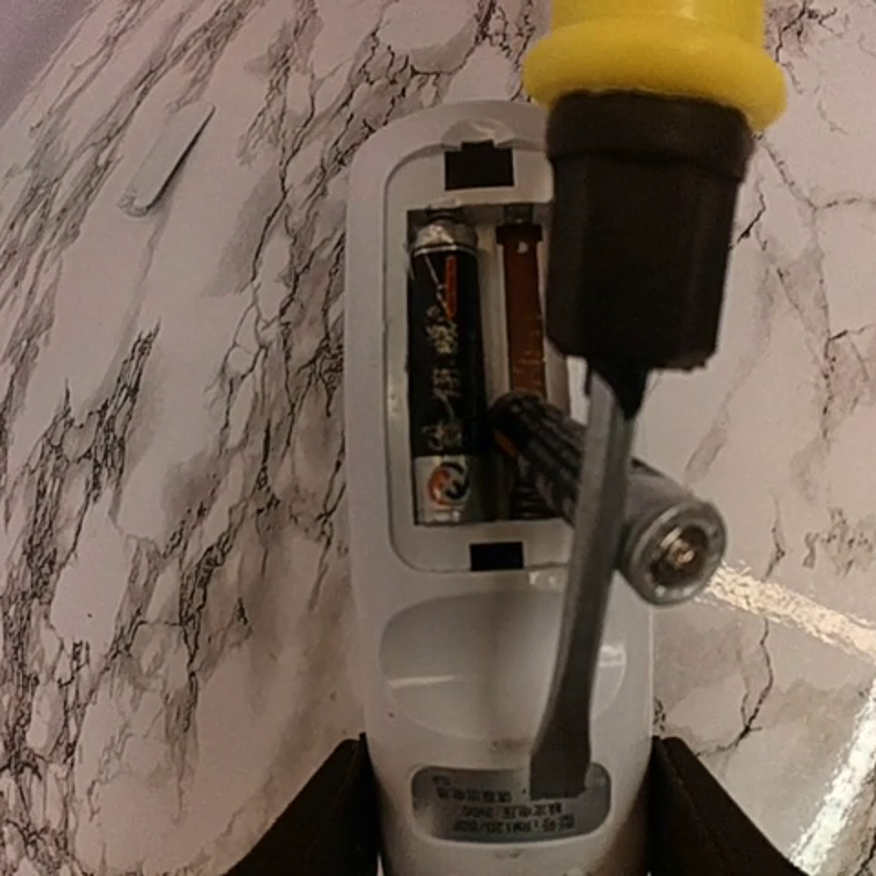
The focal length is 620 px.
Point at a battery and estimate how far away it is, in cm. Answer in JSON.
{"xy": [444, 314], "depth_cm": 8.1}
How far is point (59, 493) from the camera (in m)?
0.203
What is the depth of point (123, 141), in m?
0.245
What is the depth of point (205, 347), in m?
0.195
